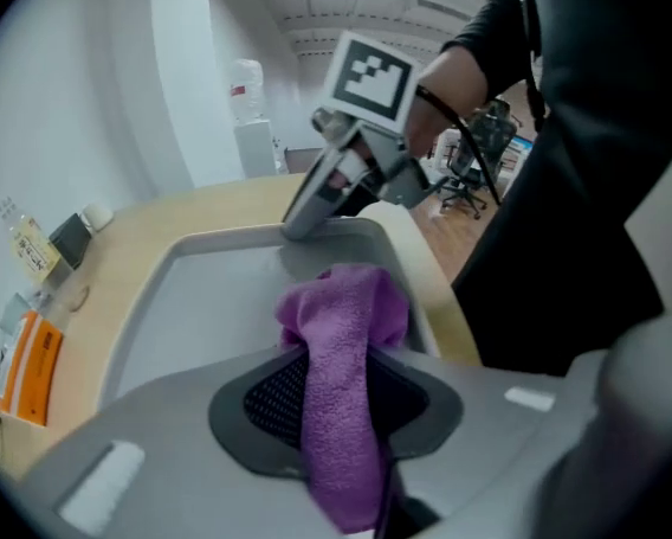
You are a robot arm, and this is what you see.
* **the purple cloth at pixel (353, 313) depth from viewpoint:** 0.102 meters
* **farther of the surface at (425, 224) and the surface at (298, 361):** the surface at (425, 224)
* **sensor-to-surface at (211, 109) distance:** 0.636 meters
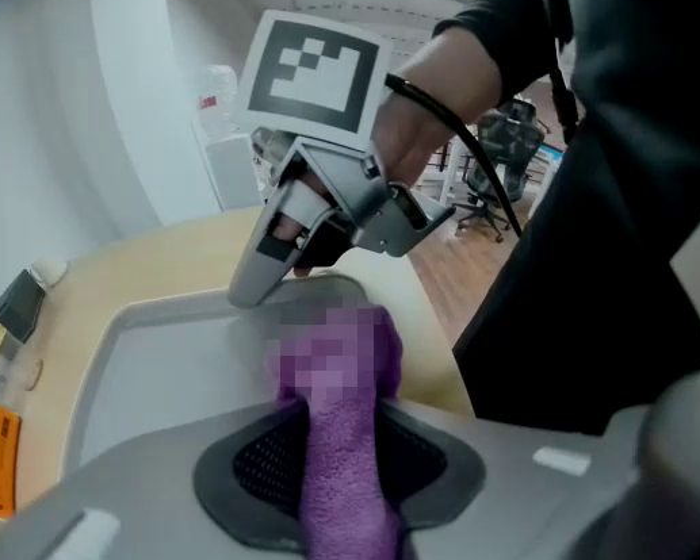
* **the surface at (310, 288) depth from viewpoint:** 0.172 meters
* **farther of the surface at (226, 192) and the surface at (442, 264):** the surface at (442, 264)
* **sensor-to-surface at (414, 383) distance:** 0.139 meters
